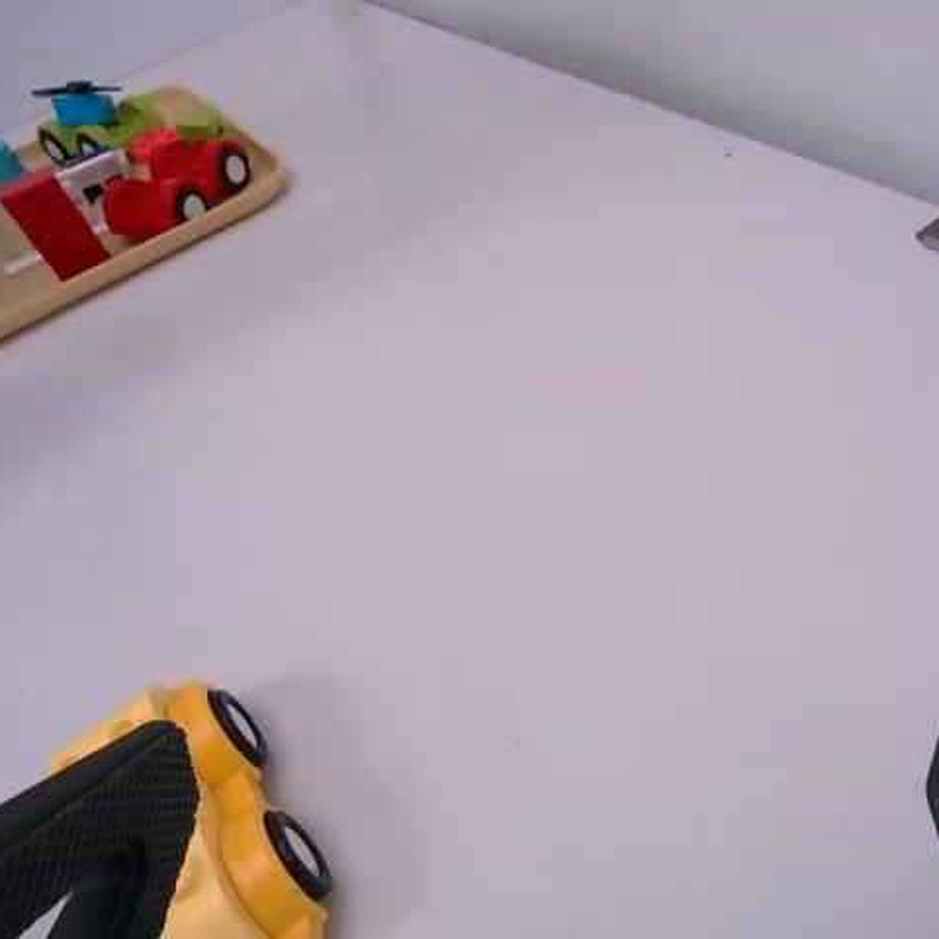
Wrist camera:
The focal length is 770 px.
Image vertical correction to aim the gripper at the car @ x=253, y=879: down
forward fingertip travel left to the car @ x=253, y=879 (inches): 2.2
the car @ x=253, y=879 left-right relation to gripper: left
